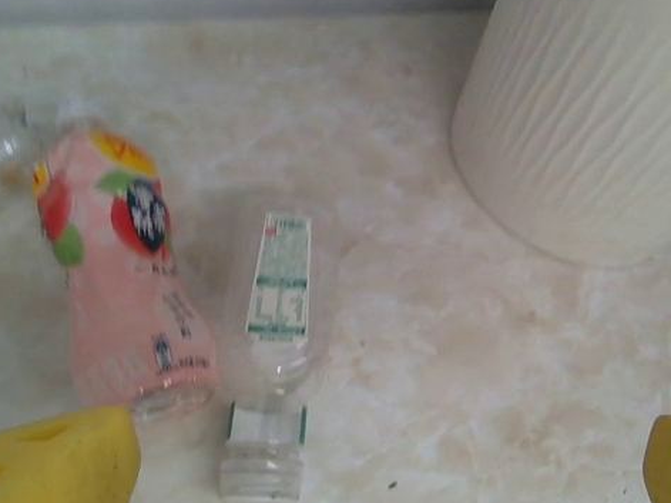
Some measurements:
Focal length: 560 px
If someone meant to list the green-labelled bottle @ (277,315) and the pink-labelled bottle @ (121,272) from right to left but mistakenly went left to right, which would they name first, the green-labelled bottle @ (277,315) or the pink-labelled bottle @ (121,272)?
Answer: the pink-labelled bottle
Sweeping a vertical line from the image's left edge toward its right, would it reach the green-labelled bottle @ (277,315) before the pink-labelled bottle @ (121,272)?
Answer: no
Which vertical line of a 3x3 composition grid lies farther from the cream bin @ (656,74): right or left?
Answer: left
